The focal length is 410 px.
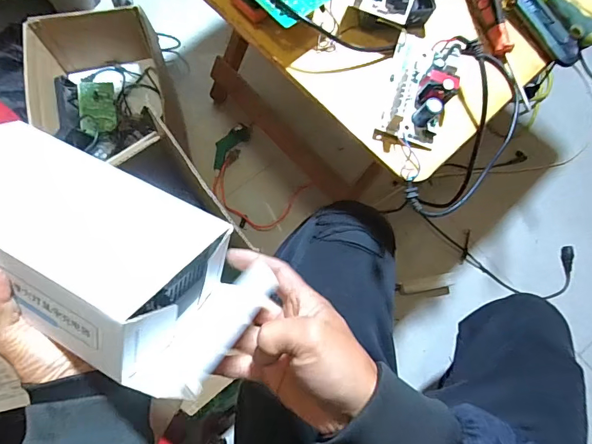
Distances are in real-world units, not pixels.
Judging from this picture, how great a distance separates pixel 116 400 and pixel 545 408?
49.9 cm

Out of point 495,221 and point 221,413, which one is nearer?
point 221,413

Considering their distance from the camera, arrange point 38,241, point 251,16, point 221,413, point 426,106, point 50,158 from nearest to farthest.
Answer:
point 38,241
point 50,158
point 426,106
point 251,16
point 221,413

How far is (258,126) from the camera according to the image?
3.349 ft

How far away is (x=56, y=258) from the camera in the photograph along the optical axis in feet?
0.883

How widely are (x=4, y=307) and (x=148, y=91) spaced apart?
85.9 cm

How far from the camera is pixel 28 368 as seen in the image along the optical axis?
0.279m

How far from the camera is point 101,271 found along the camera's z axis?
26.9 centimetres

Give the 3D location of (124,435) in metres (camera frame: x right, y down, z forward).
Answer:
(-0.124, 0.154, 0.296)

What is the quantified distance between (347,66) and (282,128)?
0.527m

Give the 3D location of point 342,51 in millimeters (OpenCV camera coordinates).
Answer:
(53, -193, 463)

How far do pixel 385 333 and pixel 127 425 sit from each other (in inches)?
12.04

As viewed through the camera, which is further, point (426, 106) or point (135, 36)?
point (135, 36)

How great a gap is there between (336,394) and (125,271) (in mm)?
163

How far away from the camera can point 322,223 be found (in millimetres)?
507

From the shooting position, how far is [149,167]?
2.061 feet

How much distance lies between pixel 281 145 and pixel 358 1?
57.0 centimetres

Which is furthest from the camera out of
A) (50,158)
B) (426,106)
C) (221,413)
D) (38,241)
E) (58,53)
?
(58,53)

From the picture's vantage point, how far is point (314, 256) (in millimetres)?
499

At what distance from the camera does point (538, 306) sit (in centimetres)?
66.0

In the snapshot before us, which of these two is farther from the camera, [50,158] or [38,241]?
[50,158]

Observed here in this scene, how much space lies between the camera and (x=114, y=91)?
3.216 feet

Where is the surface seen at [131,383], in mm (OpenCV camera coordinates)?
(-110, 108, 274)
